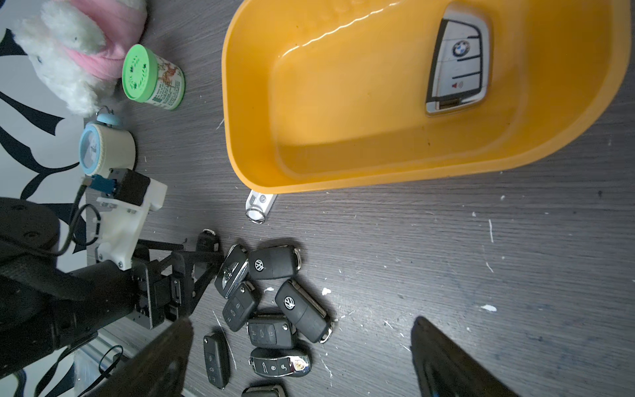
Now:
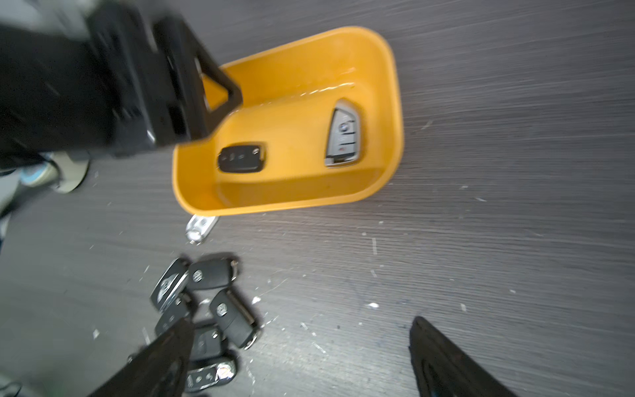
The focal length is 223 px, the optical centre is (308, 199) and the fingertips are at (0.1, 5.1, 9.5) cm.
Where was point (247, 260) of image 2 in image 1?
[311, 247]
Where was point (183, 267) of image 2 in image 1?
[242, 254]
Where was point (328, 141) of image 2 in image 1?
[433, 74]
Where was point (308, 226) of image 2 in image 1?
[388, 205]
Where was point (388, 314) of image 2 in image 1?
[513, 321]
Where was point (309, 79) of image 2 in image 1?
out of view
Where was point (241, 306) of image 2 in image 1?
[309, 297]
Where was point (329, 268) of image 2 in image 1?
[420, 259]
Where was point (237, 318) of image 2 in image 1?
[308, 310]
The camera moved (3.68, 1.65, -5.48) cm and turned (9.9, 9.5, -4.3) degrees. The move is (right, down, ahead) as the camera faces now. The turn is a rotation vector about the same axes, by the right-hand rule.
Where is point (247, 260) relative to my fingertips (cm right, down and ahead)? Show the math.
Match in image 1: (311, 247)
Lens distortion: small
Without the rotation = (311, 247) rotated by (-9.9, -9.5, 4.3) degrees = (267, 289)
Parallax in y = 289 - 260 = 29 px
Pixels from centre = 289 - 199 = 90 px
Depth = (focal length · move down - pixels from centre · move ahead) / parallax = (223 · 1.65 - 90 · (-5.48)) / 29 = (367.95 - (-493.2)) / 29 = 861.15 / 29 = 29.7 cm
Right of the camera ≈ -8.1 cm
Down from the camera ≈ 7.6 cm
From the fingertips = (right, down, depth) - fingertips = (-8.1, 7.6, 29.7) - (0.1, 5.1, 9.5) = (-8.2, 2.5, 20.2) cm
Between the fingers? no
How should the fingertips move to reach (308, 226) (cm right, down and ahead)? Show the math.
Match in image 1: (388, 205)
Lens distortion: small
Without the rotation = (388, 205) rotated by (-9.9, -9.5, 4.3) degrees = (347, 248)
Parallax in x = 347 - 308 = 39 px
Pixels from centre = 347 - 308 = 39 px
Depth = (focal length · move right - pixels from centre · move ahead) / parallax = (223 · 3.68 - 39 · (-5.48)) / 39 = (820.64 - (-213.72)) / 39 = 1034.36 / 39 = 26.5 cm
Right of the camera ≈ 0.1 cm
Down from the camera ≈ 3.0 cm
From the fingertips = (right, down, depth) - fingertips = (0.1, 3.0, 26.5) - (0.1, 5.1, 9.5) = (0.0, -2.1, 17.0) cm
Between the fingers? no
